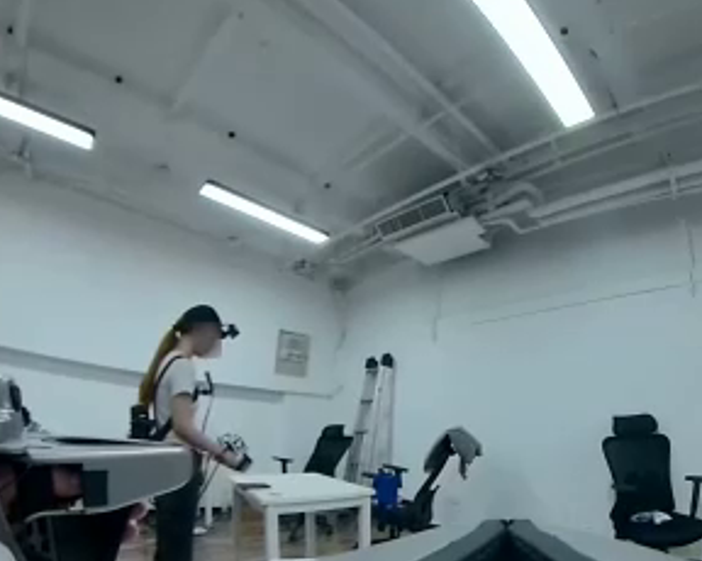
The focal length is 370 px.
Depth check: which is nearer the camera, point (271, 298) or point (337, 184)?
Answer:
That's point (337, 184).
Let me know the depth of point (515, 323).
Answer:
Point (515, 323) sits about 3.04 m away.
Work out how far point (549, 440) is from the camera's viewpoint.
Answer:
About 2.43 m.
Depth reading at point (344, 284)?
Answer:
Close to 5.34 m.
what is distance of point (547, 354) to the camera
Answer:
Depth: 2.69 m.
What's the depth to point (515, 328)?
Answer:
3.03 m, roughly.
